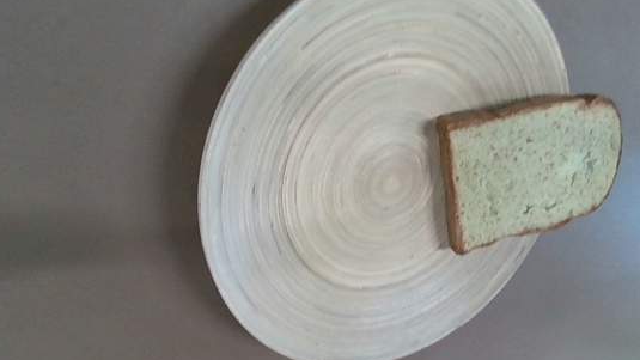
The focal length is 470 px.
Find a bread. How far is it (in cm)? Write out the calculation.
Position in the image: (530, 165)
Edges: (446, 185), (619, 152)
Span in pixels = √((619 - 446)² + (185 - 152)²) = 176 px
Physical span ≈ 14.5 cm
Depth = focal length · physical span / span in pixels = 470 · 14.5 / 176 = 38.7 cm
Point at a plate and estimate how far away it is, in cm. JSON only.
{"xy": [333, 263], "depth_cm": 35.5}
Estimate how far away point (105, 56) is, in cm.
24.7
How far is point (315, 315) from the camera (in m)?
0.356
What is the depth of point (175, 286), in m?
0.320
